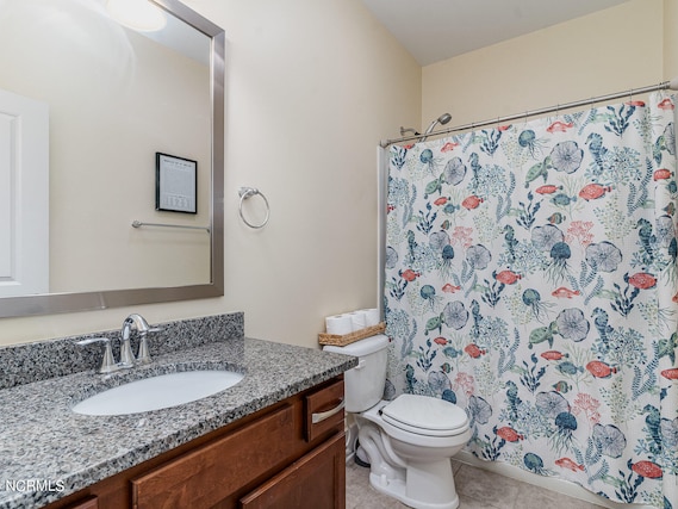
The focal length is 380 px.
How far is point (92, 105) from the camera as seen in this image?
1.11 metres

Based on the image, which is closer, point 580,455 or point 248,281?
point 248,281

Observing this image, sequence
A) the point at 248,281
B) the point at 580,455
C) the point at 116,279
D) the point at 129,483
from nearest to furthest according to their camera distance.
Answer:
the point at 129,483, the point at 116,279, the point at 248,281, the point at 580,455

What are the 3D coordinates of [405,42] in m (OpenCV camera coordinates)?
(0.46, -1.47, 2.64)

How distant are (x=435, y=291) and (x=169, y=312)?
1463 millimetres

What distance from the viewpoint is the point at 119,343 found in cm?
110

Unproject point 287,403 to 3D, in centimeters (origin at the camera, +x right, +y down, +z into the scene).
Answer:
(-13, 38, 96)

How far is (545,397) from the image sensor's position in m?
1.89

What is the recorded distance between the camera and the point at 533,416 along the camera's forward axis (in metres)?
1.92

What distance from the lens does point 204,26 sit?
135 centimetres

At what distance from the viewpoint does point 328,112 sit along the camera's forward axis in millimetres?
1972

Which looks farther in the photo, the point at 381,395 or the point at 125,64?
the point at 381,395

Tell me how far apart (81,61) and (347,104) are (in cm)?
132

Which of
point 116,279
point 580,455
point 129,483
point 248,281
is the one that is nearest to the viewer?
point 129,483

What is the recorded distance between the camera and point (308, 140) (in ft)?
6.04

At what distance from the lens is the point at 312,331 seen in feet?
6.10

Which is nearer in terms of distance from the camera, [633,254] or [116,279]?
[116,279]

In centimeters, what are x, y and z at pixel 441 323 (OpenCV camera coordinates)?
(59, 40, 219)

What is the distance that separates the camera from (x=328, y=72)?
196 centimetres

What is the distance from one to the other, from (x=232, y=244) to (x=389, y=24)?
1.88m

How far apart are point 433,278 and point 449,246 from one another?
0.69 ft

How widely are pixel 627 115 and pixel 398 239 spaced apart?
124 cm

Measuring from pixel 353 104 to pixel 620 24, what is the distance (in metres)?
1.67
